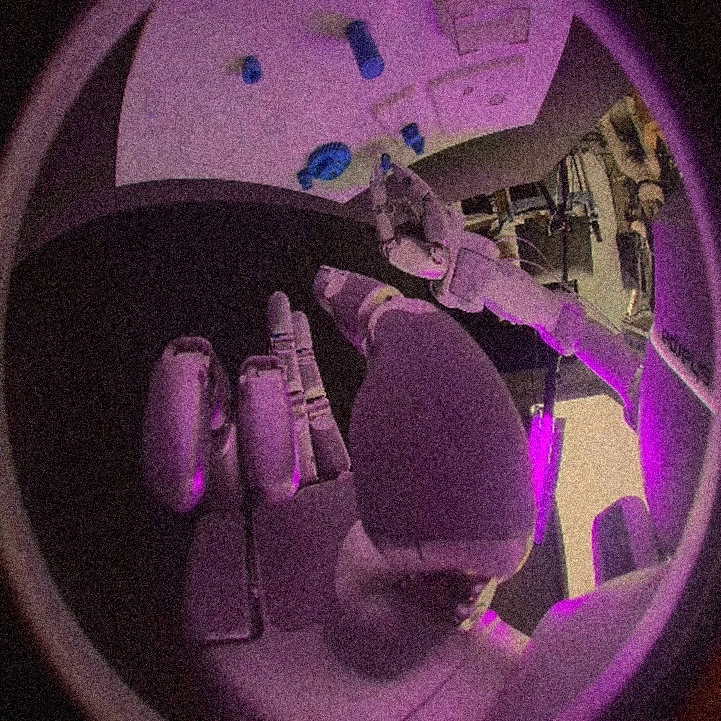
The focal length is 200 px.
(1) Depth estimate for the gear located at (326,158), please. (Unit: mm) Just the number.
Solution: 206
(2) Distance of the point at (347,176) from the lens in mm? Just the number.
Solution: 283
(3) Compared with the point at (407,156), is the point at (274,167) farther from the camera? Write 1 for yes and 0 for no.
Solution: 0
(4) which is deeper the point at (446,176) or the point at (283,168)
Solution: point at (446,176)
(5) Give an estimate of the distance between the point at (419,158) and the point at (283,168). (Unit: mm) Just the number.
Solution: 228
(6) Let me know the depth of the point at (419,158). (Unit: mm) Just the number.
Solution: 270
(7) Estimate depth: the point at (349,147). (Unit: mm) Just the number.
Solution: 211
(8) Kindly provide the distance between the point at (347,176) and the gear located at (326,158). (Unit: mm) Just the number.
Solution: 90
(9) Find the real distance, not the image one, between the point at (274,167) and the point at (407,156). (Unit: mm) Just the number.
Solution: 212
